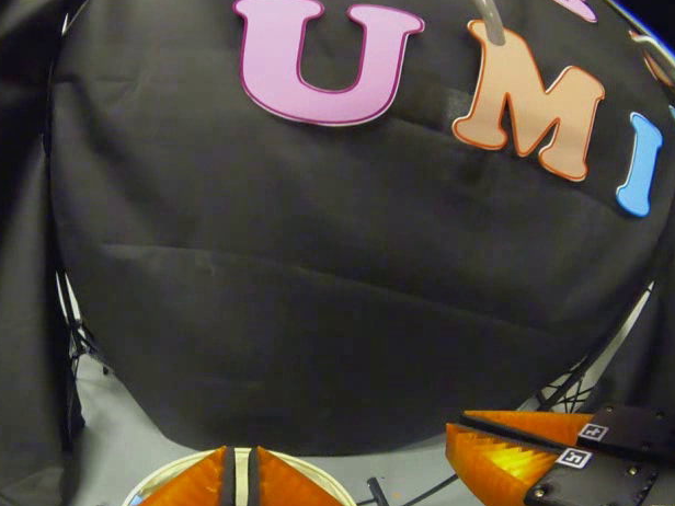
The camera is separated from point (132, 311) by 0.572 metres.
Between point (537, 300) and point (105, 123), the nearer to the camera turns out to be point (105, 123).
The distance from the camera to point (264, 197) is 0.535 metres.
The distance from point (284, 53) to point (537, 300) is 0.707 metres.
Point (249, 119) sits 0.488 metres from the camera.
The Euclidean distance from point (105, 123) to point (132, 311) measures 0.404 metres.
